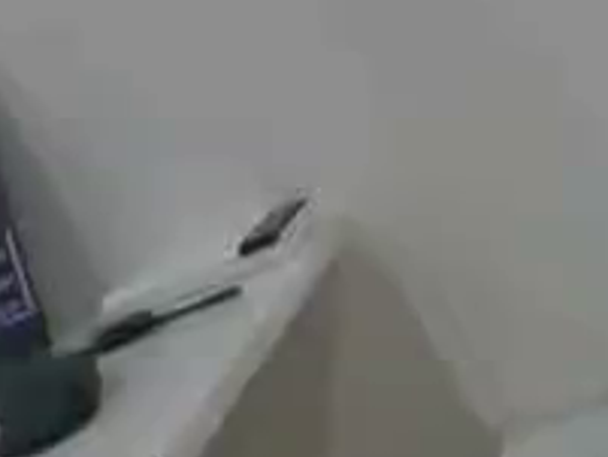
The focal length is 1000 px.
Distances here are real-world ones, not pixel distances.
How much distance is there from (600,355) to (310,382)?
23.7 cm

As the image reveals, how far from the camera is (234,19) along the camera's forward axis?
772 millimetres

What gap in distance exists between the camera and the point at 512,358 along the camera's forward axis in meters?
0.77

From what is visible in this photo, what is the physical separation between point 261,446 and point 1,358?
9.11 inches

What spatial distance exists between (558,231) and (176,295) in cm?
28.3

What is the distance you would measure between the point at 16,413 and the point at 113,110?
314mm

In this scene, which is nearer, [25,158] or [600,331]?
[600,331]

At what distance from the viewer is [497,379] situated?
78.2cm

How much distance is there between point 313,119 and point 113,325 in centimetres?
21.7

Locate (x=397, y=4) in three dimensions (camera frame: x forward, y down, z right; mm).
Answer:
(728, -162, 68)

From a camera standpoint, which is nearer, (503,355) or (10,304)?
(503,355)

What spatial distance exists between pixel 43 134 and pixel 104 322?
0.642ft

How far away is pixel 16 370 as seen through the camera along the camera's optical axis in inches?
24.76

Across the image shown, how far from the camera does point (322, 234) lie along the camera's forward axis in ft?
2.50

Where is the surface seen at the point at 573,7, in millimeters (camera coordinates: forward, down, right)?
(690, -152, 186)

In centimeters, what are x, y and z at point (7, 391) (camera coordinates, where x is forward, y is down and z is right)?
(60.0, 9.8, -17.7)

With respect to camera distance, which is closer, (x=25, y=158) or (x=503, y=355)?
(x=503, y=355)

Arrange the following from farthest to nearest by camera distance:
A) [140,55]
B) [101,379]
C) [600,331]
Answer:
1. [140,55]
2. [600,331]
3. [101,379]

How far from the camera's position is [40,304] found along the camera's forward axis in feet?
2.73

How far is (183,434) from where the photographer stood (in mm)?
502

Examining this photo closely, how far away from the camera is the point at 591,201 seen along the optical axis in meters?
0.72

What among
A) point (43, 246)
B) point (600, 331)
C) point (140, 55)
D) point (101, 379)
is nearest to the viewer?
point (101, 379)

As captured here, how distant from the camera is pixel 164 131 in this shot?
0.82m
